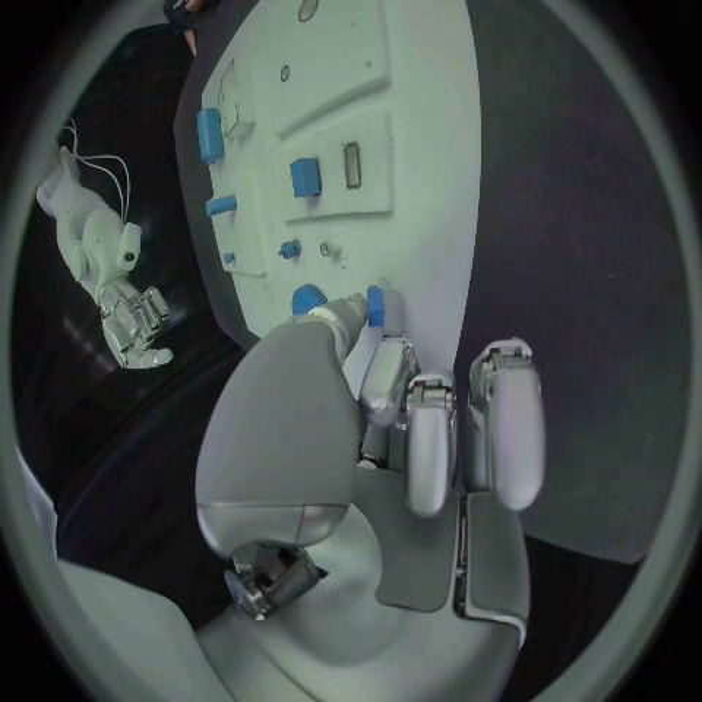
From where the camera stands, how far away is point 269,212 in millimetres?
186

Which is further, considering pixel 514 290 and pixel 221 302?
pixel 221 302

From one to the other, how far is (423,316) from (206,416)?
1.116 metres

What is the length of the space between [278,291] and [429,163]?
209mm

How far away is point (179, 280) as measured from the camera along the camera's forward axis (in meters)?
0.838

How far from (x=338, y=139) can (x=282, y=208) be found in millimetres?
82

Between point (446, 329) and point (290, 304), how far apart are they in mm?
184

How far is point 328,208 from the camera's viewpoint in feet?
0.446

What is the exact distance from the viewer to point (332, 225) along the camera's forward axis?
0.491 feet

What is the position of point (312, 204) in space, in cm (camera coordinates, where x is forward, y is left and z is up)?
(14.2, 3.3, 9.5)

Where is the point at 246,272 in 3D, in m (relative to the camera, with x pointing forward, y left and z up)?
(0.253, 0.152, 0.090)

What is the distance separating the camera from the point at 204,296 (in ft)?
3.283

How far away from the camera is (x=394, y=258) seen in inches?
5.18

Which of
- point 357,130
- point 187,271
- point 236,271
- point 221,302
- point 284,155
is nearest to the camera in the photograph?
point 357,130

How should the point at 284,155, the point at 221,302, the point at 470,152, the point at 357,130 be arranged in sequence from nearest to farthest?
the point at 470,152
the point at 357,130
the point at 284,155
the point at 221,302

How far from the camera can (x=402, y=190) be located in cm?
10.6

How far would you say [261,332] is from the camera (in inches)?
13.33

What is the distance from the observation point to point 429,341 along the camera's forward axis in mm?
144

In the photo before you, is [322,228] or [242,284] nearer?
[322,228]

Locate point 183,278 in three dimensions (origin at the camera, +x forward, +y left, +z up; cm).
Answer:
(85.6, 95.5, 33.1)

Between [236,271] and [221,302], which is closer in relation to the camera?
[236,271]

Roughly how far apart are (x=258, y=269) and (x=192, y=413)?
0.996 m

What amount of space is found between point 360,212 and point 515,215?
0.099m
